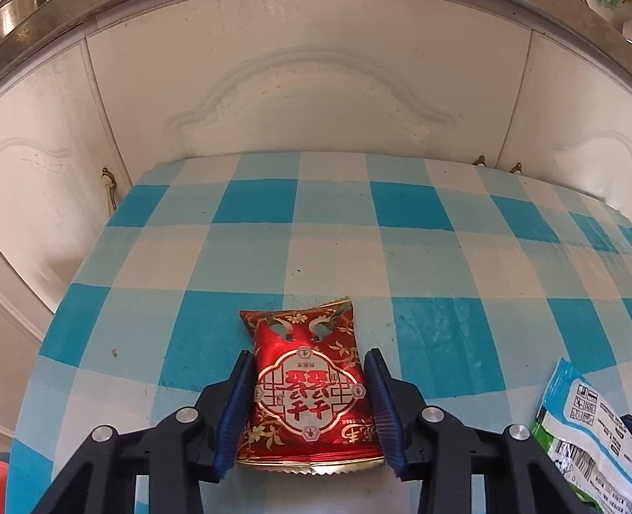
Operator: Taking 5 cm as the threshold, is the spot at x=219, y=502 beyond it from the camera?
A) Yes
B) No
Robot: A
Operator: Find the distance between the spot at x=197, y=87 and the camera.
A) 11.5 cm
B) 21.7 cm
Robot: B
Operator: Checking: how far is the spot at x=449, y=379 from my camera right now?
A) 30.4 cm
B) 19.2 cm
C) 12.1 cm
Robot: C
Operator: The spot at x=280, y=151 closer than the spot at x=337, y=258?
A) Yes
B) No
Robot: B
